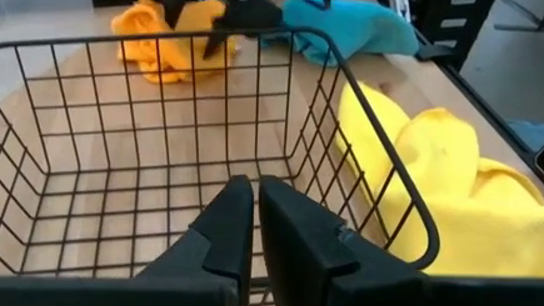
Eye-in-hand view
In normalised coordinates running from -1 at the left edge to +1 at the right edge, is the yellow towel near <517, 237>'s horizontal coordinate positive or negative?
Positive

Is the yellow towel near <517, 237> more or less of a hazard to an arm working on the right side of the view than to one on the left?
More

